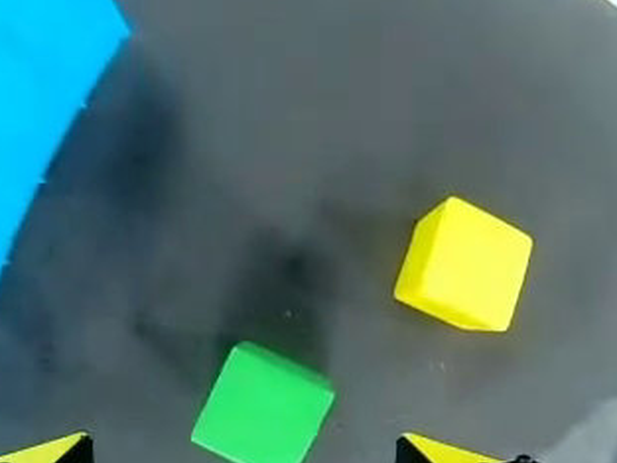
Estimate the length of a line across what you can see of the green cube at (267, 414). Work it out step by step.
Actual size ≈ 2.9 cm
Edges: (213, 388), (316, 438)
Size in the image = √((316 − 213)² + (438 − 388)²) = 114 px
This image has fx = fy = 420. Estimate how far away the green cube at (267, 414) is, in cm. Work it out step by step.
Distance from the camera = focal length × actual size / size in the image = 420 × 2.9 / 114 = 10.7 cm
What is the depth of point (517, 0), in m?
0.128
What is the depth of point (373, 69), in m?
0.133
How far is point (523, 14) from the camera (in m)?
0.127
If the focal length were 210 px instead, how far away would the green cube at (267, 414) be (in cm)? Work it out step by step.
Distance from the camera = focal length × actual size / size in the image = 210 × 2.9 / 114 = 5.3 cm
